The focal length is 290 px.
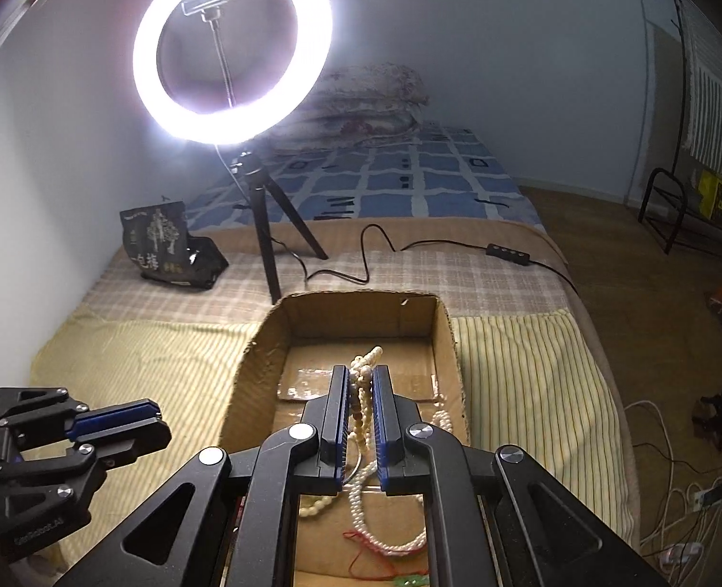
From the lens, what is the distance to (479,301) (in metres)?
0.344

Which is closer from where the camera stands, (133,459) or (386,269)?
(133,459)

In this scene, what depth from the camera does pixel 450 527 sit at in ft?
0.146

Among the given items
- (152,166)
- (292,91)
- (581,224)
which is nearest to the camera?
(292,91)

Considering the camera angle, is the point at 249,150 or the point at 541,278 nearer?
the point at 249,150

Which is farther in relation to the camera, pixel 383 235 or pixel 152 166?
pixel 152 166

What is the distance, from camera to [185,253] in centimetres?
38.3

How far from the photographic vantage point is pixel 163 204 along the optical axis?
1.203 ft

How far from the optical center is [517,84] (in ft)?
3.398

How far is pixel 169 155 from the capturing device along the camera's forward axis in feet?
2.340

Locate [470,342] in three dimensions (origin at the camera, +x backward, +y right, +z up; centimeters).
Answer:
(-29.6, 11.7, -5.2)

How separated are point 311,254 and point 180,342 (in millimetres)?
243

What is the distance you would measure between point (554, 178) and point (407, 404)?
1785mm

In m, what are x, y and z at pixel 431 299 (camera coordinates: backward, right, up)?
(-0.273, 0.067, -0.006)

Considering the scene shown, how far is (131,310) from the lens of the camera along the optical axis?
15.98 inches

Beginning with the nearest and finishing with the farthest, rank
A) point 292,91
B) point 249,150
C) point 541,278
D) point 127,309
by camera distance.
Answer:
point 292,91, point 249,150, point 541,278, point 127,309

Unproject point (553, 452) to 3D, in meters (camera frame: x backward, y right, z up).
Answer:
(-0.191, 0.171, -0.140)

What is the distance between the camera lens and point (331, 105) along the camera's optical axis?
890mm

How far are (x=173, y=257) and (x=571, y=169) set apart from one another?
1.850 metres

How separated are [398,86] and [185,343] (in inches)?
37.52

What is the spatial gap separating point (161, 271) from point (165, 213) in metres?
0.110

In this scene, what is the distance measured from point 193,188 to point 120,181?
328 mm

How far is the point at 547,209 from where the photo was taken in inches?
47.34
